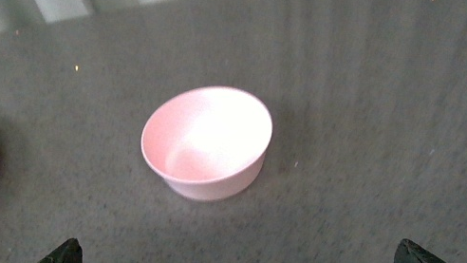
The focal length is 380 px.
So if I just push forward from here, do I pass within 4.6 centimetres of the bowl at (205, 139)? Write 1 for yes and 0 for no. 0
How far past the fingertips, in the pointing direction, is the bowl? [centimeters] 28.6 centimetres
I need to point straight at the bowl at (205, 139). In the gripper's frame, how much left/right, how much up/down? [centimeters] 1.1 centimetres to the left; 10.8 centimetres down
